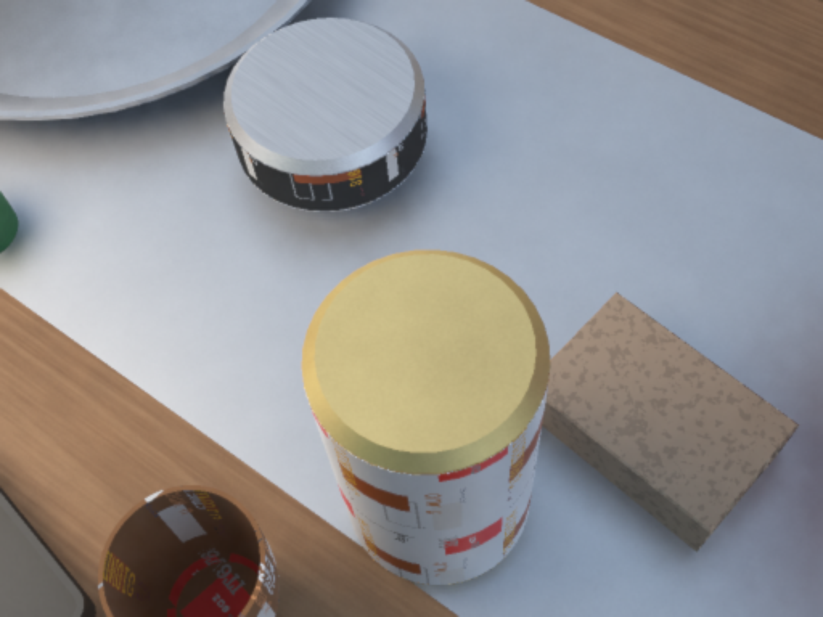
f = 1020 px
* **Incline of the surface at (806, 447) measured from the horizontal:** 0°
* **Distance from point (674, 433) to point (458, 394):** 12.5 cm
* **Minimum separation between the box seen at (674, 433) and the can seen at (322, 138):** 10.6 cm
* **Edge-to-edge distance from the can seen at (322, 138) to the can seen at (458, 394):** 9.8 cm
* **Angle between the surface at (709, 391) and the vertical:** 90°
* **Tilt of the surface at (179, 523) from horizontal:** 86°
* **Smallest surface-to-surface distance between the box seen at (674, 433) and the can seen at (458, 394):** 1.4 cm
